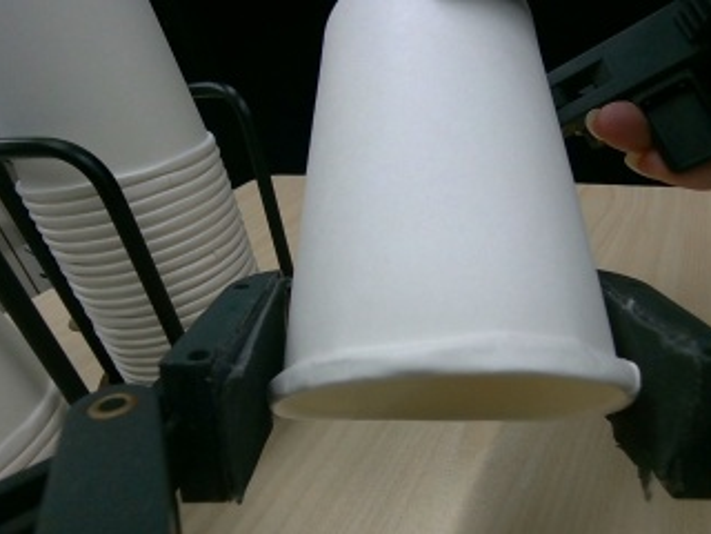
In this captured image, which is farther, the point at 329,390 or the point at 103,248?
the point at 103,248

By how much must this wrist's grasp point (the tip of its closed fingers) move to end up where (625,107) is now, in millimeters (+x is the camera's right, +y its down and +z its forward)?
(66, -58, 33)

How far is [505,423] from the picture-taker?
18.4 cm

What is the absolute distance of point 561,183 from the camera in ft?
0.266

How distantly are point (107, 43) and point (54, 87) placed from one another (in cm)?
2.2

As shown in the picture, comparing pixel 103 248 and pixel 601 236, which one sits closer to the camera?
pixel 103 248

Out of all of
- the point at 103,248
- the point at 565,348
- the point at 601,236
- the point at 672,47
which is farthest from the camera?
the point at 601,236

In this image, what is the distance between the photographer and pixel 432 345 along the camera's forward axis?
0.066 meters

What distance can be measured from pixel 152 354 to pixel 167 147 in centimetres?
8.4

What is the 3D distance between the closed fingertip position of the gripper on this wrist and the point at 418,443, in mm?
95

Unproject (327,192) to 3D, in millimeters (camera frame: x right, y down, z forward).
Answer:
(-5, -13, 86)

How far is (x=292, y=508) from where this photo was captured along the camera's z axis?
17.2 centimetres

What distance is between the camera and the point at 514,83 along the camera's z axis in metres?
0.084

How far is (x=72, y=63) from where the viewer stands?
0.529ft

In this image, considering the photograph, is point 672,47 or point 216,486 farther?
point 672,47

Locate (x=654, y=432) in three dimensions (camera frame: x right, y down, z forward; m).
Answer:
(0.048, 0.027, 0.074)

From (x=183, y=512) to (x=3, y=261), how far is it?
10.5cm

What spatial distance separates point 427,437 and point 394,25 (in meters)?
0.150

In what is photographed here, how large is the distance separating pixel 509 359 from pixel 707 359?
2.8 cm

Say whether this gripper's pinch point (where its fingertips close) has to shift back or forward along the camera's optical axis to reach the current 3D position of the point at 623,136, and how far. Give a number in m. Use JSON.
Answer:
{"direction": "forward", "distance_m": 0.035}

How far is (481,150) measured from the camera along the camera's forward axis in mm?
77

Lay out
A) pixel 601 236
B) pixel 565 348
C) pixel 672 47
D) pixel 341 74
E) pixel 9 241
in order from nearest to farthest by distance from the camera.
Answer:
pixel 565 348
pixel 341 74
pixel 672 47
pixel 601 236
pixel 9 241

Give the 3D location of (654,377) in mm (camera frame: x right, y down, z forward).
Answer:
(48, 18, 73)

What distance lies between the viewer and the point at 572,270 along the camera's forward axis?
7.4 cm

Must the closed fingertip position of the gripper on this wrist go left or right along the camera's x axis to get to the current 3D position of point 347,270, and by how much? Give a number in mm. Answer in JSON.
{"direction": "left", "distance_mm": 20}

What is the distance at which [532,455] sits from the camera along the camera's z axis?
0.557ft

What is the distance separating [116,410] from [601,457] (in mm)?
159
